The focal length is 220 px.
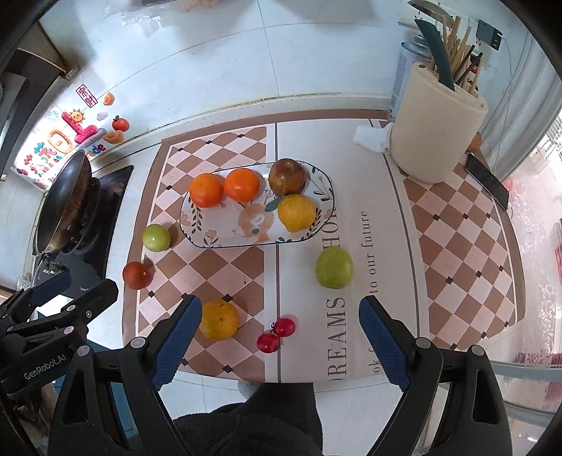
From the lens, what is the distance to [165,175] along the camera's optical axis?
18.20 inches

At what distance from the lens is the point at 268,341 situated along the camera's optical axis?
0.942 feet

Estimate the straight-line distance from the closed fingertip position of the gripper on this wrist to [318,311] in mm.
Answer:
207

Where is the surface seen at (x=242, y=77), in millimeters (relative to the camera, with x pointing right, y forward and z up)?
(-82, 377, 355)

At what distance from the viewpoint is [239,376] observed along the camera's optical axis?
0.957 feet

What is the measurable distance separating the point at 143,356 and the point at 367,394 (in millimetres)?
1203

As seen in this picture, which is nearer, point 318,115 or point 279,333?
point 279,333

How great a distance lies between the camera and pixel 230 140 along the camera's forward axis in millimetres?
465

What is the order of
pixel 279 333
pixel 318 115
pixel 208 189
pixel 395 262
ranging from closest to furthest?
pixel 279 333 → pixel 395 262 → pixel 208 189 → pixel 318 115

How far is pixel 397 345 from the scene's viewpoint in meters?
0.07

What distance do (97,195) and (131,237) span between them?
0.589 feet

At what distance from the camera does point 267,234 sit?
35.5 cm

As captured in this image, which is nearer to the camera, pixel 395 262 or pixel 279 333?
pixel 279 333

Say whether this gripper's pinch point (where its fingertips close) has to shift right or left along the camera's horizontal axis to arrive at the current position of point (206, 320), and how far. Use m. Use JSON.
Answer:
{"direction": "left", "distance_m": 0.104}

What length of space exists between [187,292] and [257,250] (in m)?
0.15

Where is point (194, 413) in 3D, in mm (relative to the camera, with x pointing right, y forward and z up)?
(-510, 899, -1045)

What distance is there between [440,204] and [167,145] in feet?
2.24

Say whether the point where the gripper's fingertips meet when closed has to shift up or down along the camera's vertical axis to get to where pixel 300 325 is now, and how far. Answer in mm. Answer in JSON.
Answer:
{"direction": "down", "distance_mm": 97}

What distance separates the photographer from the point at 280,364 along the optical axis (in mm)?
292

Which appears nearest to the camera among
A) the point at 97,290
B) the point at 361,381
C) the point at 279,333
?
the point at 97,290

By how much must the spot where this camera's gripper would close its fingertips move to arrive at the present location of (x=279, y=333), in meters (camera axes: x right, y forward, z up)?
(-0.002, 0.161, -0.101)

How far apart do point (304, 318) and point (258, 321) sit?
0.234ft

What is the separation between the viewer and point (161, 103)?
404 millimetres

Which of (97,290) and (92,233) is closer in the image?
(97,290)

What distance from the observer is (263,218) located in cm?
37.1

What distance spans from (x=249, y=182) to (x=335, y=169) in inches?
6.62

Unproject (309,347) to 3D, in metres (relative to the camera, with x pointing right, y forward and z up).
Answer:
(0.045, 0.295, -0.165)
